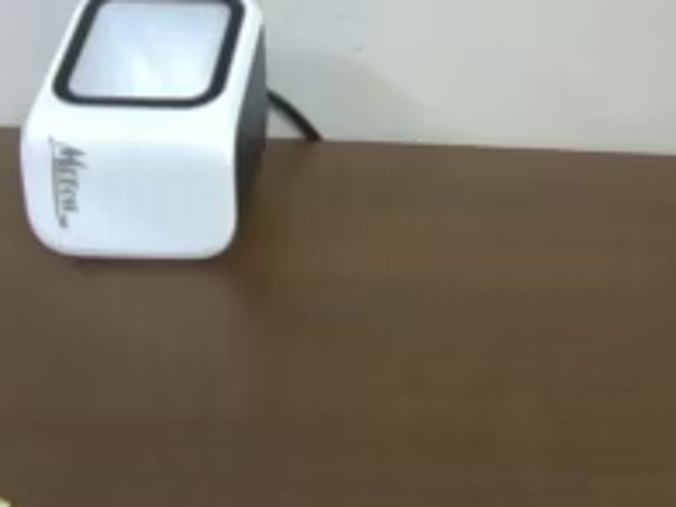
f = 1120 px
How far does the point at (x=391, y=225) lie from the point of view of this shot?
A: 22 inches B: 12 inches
A
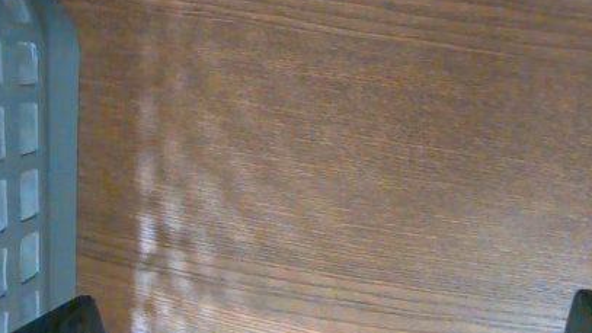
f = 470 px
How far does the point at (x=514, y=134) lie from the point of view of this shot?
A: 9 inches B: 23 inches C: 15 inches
A
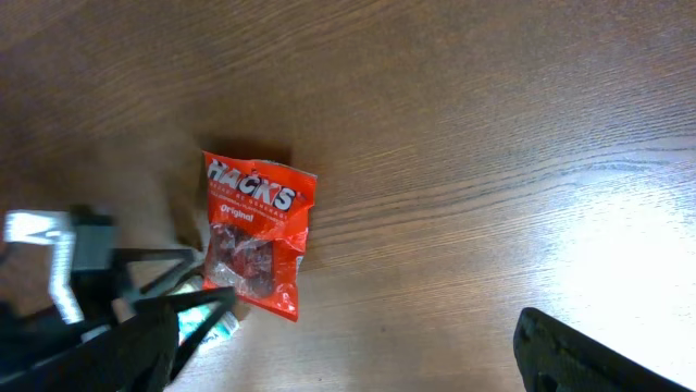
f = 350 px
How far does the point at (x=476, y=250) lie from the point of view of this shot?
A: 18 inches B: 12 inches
B
